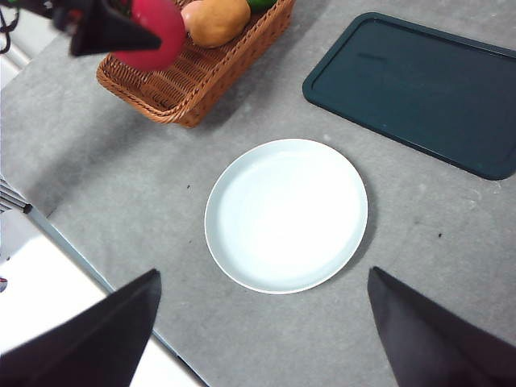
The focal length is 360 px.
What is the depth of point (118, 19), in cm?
34.6
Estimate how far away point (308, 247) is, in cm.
39.1
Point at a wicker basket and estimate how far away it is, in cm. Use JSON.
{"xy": [190, 94], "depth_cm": 44.9}
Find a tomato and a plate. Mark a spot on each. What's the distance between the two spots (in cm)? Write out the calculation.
Tomato: pixel (158, 16), depth ≈ 38.6 cm
Plate: pixel (285, 215), depth ≈ 41.5 cm
Gap in the image plane ≈ 25.2 cm
Depth gap = 41.5 - 38.6 = 2.9 cm
Total distance = √(gap in the image plane² + depth gap²) = √(25.2² + 2.9²) = 25.4 cm
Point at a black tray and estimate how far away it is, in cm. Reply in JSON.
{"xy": [432, 89], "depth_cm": 43.2}
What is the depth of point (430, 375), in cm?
8.5
